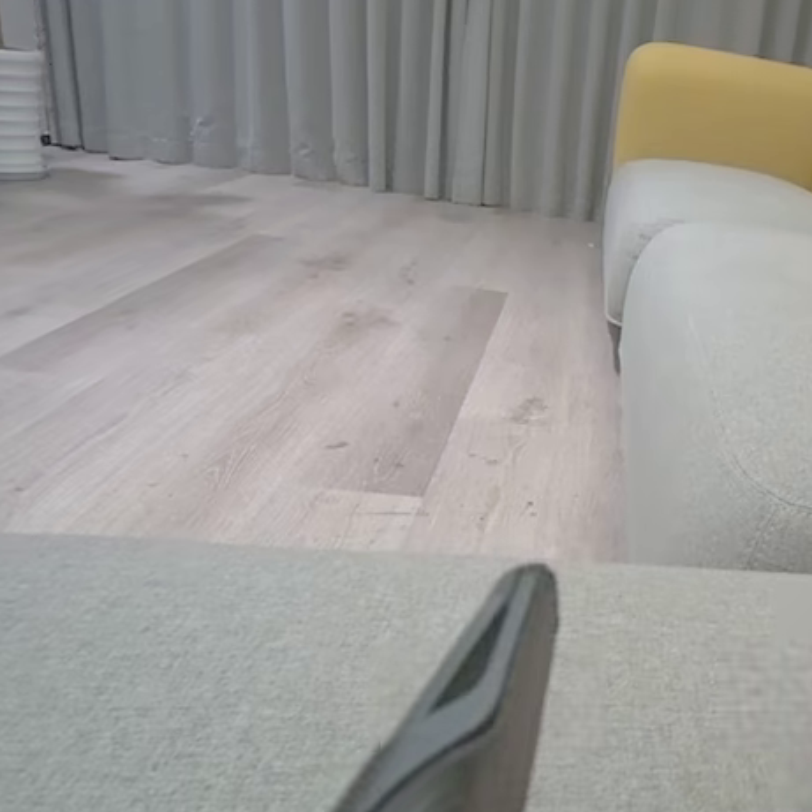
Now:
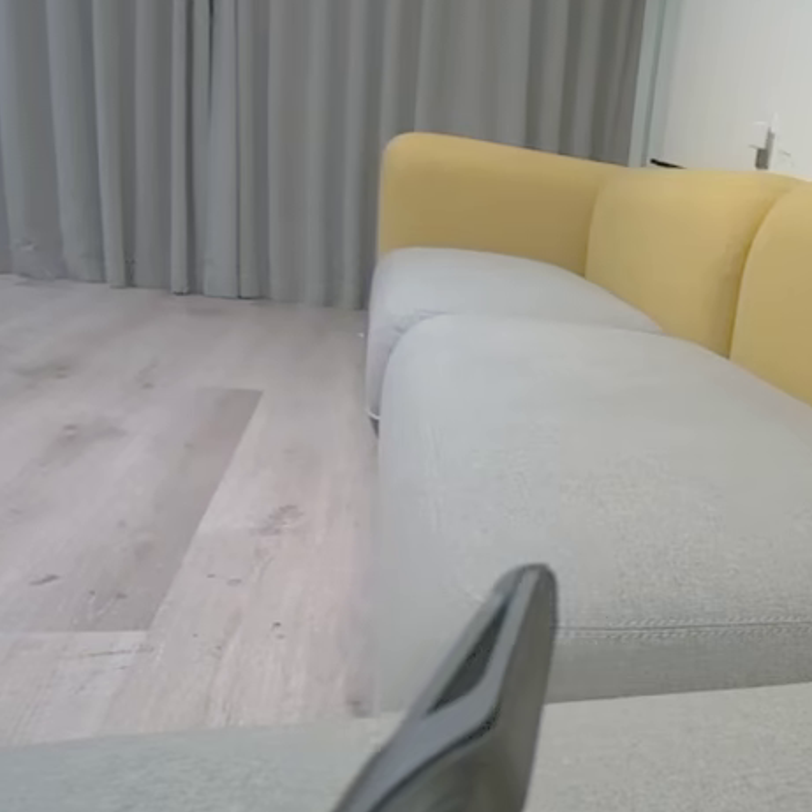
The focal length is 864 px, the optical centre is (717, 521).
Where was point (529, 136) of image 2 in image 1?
[764, 46]
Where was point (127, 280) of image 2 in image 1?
[387, 185]
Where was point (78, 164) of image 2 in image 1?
[349, 73]
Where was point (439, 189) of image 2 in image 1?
[676, 100]
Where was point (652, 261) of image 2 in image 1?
out of view
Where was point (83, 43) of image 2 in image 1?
out of view
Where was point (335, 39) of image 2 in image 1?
out of view
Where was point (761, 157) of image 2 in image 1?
out of view
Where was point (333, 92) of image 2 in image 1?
[579, 2]
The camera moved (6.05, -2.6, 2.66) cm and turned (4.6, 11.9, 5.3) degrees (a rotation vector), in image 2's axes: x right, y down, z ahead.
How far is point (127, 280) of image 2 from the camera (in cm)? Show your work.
In image 1: (387, 185)
Lens distortion: too large to triangulate
Depth by eye ≈ 300.4 cm
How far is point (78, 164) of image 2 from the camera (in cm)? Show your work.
In image 1: (349, 73)
Lens distortion: too large to triangulate
Depth by eye ≈ 284.1 cm
